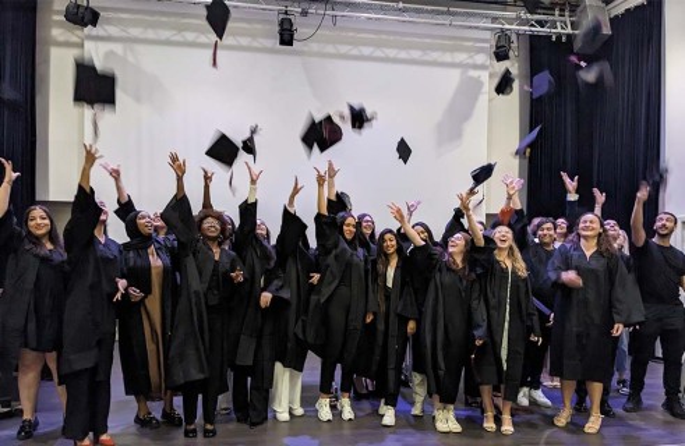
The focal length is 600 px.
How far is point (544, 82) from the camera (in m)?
5.773
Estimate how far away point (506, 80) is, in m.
7.016
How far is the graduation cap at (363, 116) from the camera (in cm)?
633.2
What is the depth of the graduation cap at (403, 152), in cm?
650.2
